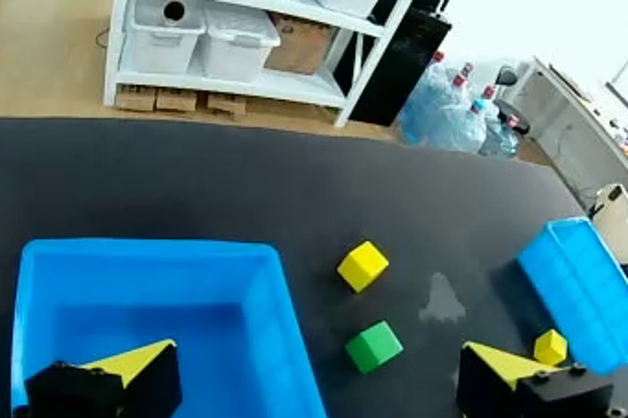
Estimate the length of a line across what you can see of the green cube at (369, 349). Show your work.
Physical span ~ 3.9 cm
Edge pixels: (352, 360), (393, 335)
Apparent span = sqrt((393 - 352)**2 + (360 - 335)**2) = 48 px
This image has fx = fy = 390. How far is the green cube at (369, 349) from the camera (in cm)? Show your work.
Distance from the camera = focal length * physical span / apparent span = 390 * 3.9 / 48 = 31.7 cm
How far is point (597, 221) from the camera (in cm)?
169.4
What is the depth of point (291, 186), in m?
0.416
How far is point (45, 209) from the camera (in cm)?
27.7
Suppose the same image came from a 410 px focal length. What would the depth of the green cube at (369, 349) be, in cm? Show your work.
Distance from the camera = focal length * physical span / apparent span = 410 * 3.9 / 48 = 33.3 cm
